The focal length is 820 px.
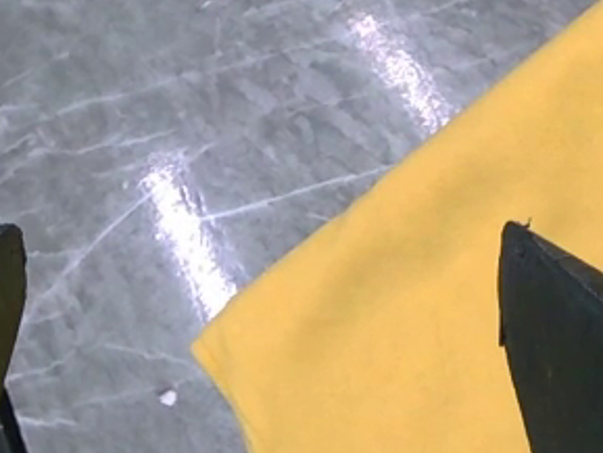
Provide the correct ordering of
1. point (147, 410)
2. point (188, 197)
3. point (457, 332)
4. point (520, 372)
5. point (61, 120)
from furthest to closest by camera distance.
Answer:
point (61, 120), point (188, 197), point (147, 410), point (457, 332), point (520, 372)

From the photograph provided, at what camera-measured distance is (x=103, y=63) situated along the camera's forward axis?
44.3 centimetres

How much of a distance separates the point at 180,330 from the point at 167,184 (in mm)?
74

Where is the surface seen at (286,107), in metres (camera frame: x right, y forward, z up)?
(-0.007, 0.396, 0.058)

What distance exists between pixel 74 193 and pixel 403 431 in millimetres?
212

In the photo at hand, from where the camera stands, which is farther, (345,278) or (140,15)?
(140,15)

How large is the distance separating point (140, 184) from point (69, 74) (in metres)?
0.088

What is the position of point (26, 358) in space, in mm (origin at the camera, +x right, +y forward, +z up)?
(-133, 400, -63)

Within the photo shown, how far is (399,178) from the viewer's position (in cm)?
33.5

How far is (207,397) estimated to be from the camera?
1.196 ft

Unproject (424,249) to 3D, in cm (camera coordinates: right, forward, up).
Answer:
(4.8, 32.5, -0.8)

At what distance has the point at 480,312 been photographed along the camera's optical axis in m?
0.313

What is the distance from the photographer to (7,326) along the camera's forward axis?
142 millimetres

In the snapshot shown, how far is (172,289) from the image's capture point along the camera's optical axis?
0.386 m

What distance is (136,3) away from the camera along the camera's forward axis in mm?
448

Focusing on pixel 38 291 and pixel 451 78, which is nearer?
pixel 451 78

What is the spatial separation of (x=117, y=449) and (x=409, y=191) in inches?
6.79

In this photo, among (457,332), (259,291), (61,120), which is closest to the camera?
(457,332)

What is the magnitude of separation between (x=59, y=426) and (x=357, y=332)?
154 mm

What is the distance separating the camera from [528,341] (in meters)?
0.131

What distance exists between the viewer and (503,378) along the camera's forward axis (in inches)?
11.96

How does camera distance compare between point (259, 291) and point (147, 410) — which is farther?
point (147, 410)

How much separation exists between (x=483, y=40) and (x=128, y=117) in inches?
7.26
